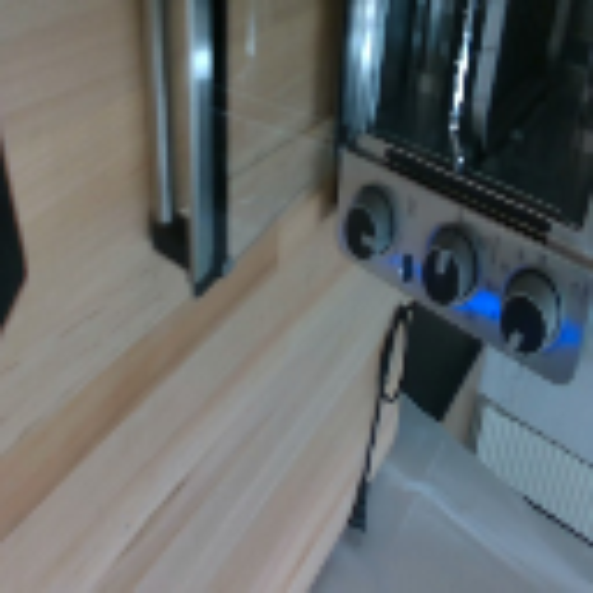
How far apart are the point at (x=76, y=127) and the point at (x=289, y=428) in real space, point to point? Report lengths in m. I get 0.342 m.
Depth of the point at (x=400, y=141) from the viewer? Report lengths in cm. 44.2 cm.
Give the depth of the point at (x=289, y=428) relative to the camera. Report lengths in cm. Depth: 55.8 cm.
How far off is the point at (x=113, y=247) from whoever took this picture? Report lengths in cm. It's about 30.7 cm away.
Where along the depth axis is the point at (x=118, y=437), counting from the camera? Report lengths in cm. The point at (x=118, y=437) sits about 34.8 cm away.
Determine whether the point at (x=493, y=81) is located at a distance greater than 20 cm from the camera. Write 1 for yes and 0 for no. 1
